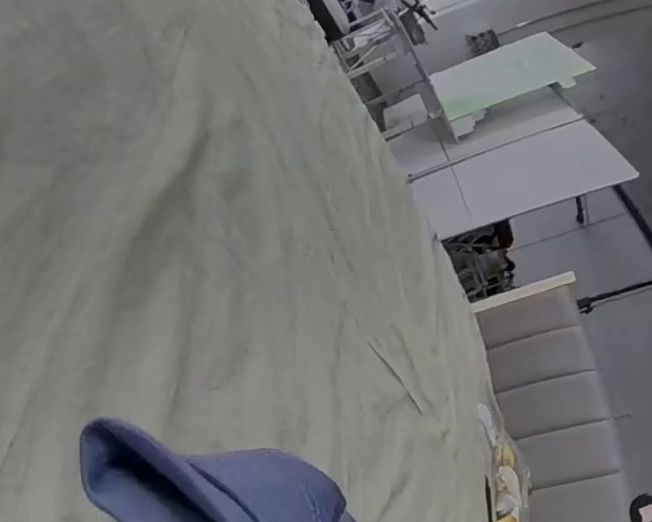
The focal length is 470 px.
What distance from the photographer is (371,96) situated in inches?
202.89

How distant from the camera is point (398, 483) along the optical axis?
1.371 feet

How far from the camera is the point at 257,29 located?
55.9 centimetres

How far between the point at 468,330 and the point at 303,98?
0.92 metres

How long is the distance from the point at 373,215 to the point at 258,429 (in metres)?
0.50

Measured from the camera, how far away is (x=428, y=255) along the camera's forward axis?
1077mm

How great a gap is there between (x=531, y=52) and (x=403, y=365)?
453.4 centimetres

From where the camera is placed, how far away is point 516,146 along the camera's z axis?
3570mm

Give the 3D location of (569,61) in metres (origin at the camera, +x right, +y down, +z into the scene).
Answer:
(2.157, -1.835, 3.657)

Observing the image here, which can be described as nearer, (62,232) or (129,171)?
(62,232)

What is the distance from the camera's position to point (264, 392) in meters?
0.26

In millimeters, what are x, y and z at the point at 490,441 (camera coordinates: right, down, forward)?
(426, 425, 1076)

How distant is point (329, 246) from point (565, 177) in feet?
10.14

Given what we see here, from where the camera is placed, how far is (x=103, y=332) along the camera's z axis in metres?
0.17

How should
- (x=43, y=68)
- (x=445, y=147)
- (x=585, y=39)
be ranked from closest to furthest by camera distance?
1. (x=43, y=68)
2. (x=445, y=147)
3. (x=585, y=39)

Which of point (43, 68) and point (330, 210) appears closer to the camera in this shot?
point (43, 68)

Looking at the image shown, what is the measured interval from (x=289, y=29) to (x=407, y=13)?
3656 millimetres

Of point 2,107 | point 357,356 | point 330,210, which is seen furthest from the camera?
point 330,210

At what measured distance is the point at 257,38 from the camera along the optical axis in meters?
0.54

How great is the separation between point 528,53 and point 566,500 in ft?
13.85

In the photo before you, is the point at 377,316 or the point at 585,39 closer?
the point at 377,316

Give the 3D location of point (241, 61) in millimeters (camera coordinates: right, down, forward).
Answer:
(-75, -203, 445)

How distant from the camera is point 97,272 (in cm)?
17.6
